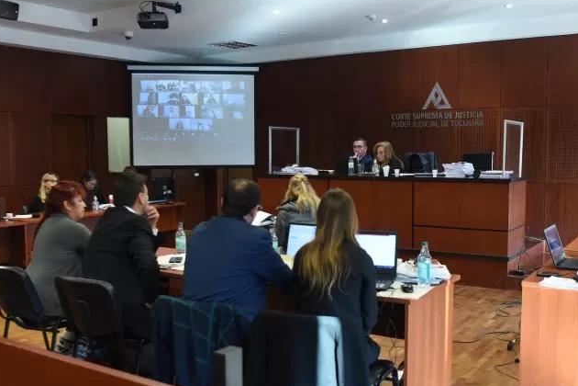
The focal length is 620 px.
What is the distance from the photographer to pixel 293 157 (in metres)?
10.6

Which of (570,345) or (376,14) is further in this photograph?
(376,14)

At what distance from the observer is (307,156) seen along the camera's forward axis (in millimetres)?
10320

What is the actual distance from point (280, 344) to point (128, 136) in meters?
9.04

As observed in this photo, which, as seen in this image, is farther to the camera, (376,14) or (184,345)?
(376,14)

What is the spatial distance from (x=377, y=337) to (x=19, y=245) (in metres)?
4.06

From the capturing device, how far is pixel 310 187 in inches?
187

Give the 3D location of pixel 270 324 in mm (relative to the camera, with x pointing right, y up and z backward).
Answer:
(-66, -470, -2206)

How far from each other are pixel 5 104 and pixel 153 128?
214 centimetres

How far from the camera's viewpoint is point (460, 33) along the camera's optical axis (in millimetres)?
8614

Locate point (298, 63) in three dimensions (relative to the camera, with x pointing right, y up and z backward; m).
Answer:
(0.16, 2.11, -10.25)

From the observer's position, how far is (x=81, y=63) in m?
9.81

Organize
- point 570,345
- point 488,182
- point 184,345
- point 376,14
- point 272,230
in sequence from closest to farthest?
point 184,345 → point 570,345 → point 272,230 → point 488,182 → point 376,14

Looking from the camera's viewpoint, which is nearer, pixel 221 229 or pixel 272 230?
pixel 221 229

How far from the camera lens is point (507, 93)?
27.3 feet

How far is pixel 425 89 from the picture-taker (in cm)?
903

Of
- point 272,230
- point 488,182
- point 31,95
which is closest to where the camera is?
point 272,230

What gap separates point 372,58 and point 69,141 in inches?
195

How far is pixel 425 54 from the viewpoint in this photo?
898cm

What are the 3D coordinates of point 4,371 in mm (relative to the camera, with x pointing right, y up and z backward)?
(-889, -558, -1962)

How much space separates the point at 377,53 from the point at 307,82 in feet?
4.32

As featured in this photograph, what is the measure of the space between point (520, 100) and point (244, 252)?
6670mm

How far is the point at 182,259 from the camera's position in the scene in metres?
4.17
